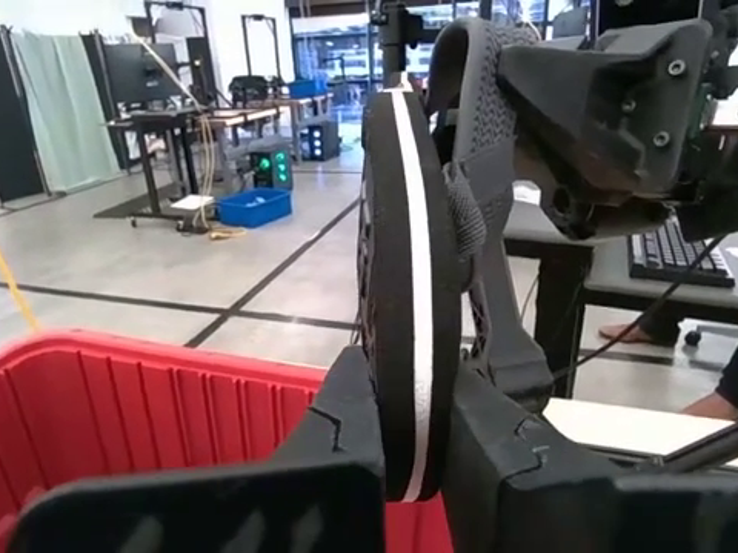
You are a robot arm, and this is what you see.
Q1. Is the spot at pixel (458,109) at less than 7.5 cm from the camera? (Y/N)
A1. N

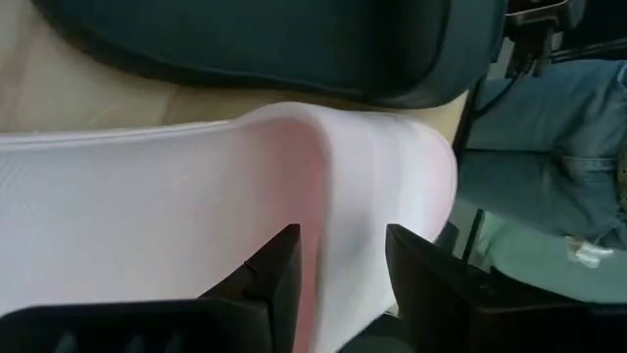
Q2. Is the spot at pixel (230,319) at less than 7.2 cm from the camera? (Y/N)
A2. Y

